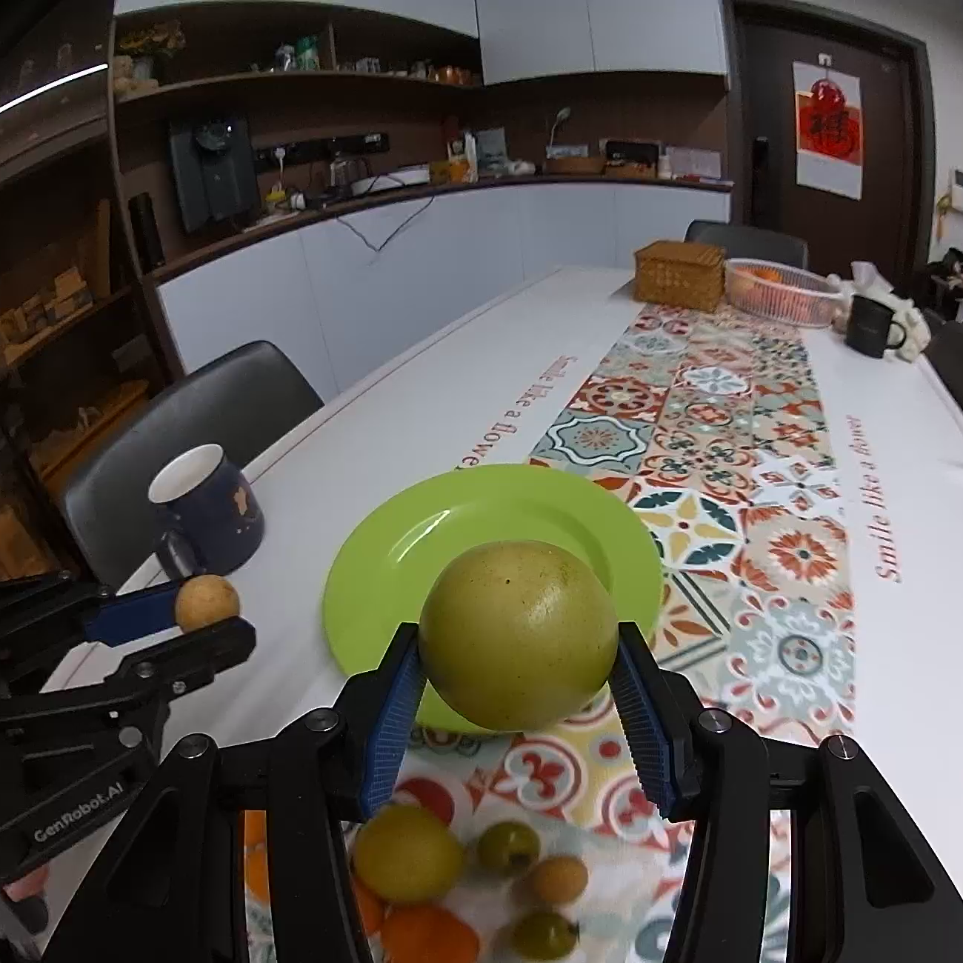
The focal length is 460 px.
If the robot visits the black mug at (207, 506) first and then the large yellow-green round fruit at (516, 620), which way does it travel between them, left or right?
(A) right
(B) left
(A)
In a pixel editor, which arrow, left or right, would you hold to drag a marker placed on the large yellow-green round fruit at (516, 620) over to the black mug at (207, 506)?
(A) left
(B) right
(A)
In a re-render with exponential distance fog, which would show weaker contrast, the large yellow-green round fruit at (516, 620) or the black mug at (207, 506)?
(A) the black mug
(B) the large yellow-green round fruit
(A)
